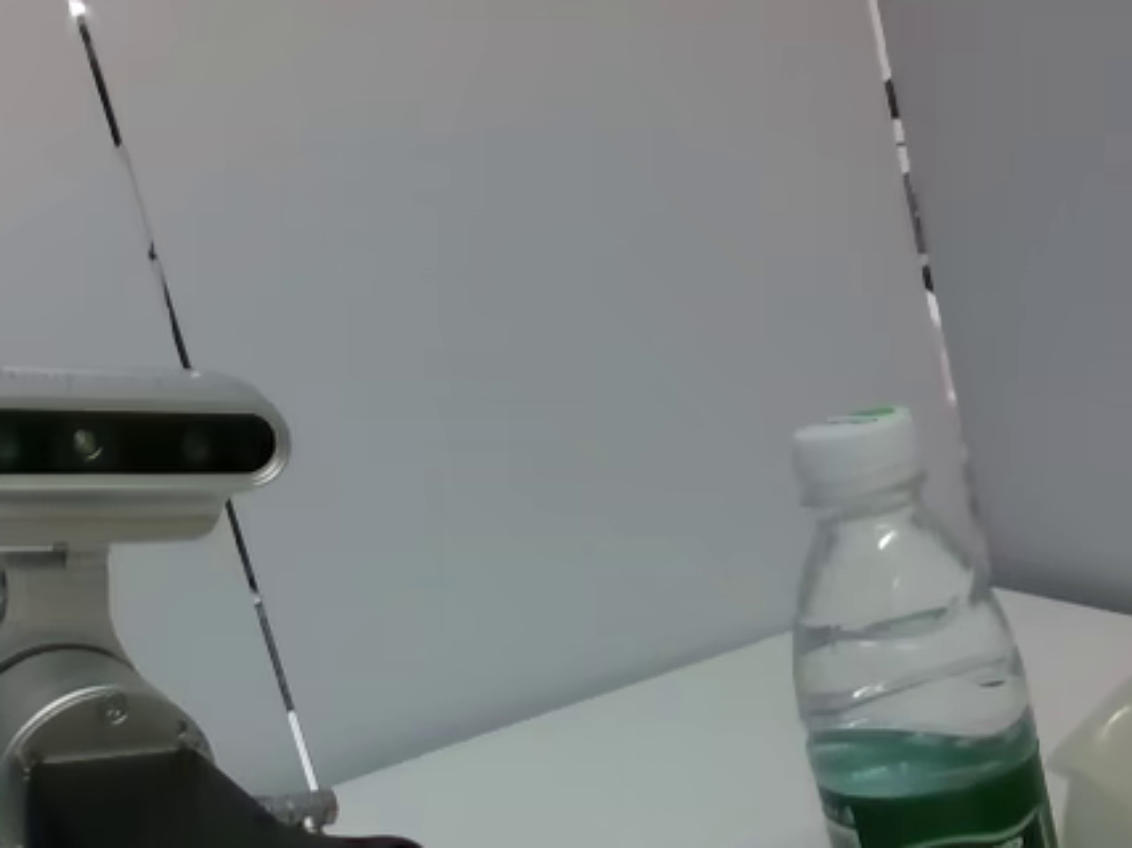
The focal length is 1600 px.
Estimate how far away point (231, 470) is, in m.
0.388
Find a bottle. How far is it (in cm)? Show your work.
Pixel: (907, 666)
Edges: (813, 761), (1028, 715)
Span in pixels = √((1028 − 813)² + (761 − 715)²) = 220 px
True span ≈ 5.7 cm
Depth = focal length × true span / span in pixels = 1600 × 5.7 / 220 = 41.5 cm
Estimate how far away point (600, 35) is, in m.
0.819
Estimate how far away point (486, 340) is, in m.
0.838
